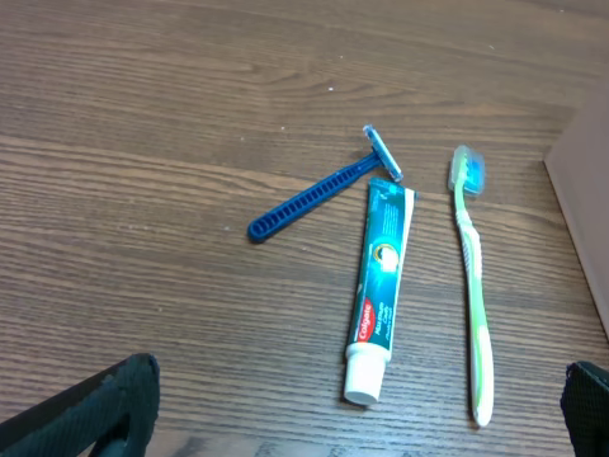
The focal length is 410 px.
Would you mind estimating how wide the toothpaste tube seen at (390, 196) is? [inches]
approx. 0.8 in
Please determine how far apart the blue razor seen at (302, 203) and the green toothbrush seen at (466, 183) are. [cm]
approx. 11.9 cm
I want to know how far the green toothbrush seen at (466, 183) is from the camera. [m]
approx. 0.296 m
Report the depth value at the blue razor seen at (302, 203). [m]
approx. 0.257 m
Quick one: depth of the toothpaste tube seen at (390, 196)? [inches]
approx. 10.5 in
